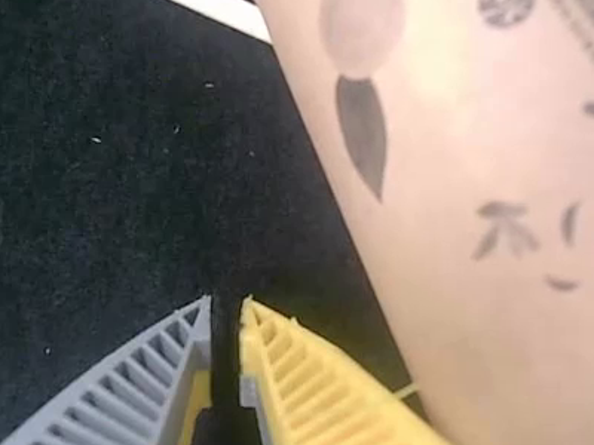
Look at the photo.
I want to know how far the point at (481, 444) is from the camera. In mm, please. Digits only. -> 104
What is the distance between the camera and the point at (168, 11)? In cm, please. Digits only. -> 13.7
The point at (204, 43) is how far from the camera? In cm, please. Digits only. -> 13.7
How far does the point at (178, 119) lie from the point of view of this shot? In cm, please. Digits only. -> 13.6
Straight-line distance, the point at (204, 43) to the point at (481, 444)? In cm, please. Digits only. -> 9.1
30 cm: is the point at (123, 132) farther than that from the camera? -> nope
